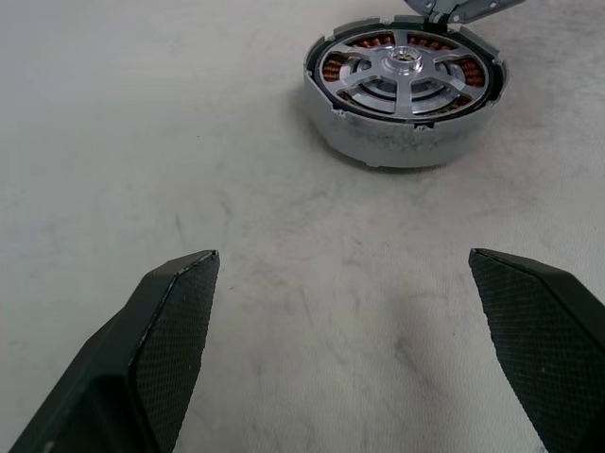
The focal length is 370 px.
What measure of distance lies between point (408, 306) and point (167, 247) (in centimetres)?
9.7

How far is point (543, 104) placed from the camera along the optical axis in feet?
0.64

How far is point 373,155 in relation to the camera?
0.16 m

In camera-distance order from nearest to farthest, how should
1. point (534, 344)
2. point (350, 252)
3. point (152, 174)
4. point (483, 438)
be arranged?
point (534, 344) → point (483, 438) → point (350, 252) → point (152, 174)

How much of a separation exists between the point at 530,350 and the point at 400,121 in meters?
0.10

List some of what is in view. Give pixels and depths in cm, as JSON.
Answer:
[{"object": "motor housing", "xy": [404, 90], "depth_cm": 16.0}, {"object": "spoked rotor", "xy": [402, 67], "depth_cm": 16.7}]

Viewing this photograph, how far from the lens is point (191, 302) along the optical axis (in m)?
0.08

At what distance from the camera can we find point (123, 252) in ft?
0.50

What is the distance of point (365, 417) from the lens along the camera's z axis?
0.11 meters

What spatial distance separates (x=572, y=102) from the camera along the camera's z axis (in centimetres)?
19.4

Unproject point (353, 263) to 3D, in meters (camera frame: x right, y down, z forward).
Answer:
(0.019, 0.013, 0.144)

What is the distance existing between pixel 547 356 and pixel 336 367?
0.218 ft

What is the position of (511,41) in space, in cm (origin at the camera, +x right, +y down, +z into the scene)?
(12.9, -11.7, 22.9)

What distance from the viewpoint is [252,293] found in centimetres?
13.9

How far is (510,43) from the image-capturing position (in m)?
0.23

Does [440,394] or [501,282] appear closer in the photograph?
[501,282]

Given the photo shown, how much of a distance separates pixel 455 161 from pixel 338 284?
0.08m

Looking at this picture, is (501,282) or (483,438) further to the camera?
(483,438)
